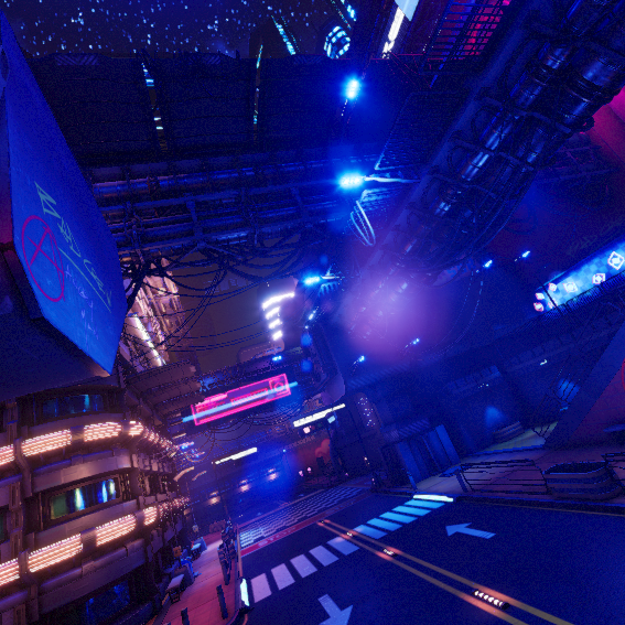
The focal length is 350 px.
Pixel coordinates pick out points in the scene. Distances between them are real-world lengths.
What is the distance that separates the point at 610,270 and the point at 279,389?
34.8 m

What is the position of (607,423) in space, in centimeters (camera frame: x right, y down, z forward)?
(1345, 505, 1601)

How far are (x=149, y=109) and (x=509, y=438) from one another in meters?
29.4

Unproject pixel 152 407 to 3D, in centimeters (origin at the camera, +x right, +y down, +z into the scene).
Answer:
(-1369, 809, 3059)

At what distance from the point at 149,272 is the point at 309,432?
18865 millimetres

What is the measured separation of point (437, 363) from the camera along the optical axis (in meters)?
28.4

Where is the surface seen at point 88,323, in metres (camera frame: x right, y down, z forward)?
(-4.48, 0.21, 7.12)

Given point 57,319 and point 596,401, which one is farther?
point 596,401

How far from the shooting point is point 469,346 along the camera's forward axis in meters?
31.3

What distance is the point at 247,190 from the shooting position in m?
16.8

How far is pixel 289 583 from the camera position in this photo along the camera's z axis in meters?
15.2

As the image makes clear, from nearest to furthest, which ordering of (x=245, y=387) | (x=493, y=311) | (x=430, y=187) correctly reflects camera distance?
(x=430, y=187) < (x=493, y=311) < (x=245, y=387)

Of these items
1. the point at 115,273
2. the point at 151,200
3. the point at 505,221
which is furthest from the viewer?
the point at 151,200

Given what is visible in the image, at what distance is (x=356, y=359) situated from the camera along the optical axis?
1049 inches

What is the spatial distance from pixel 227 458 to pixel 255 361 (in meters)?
11.1

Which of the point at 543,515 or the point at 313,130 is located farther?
the point at 313,130

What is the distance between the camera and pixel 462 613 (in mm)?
8474

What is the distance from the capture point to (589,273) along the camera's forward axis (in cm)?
2715

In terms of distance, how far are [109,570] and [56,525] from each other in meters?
3.17

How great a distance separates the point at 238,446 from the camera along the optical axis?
6125 cm

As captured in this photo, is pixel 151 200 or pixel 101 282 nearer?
pixel 101 282

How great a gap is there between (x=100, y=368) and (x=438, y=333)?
1065 inches

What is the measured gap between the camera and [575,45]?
885 cm
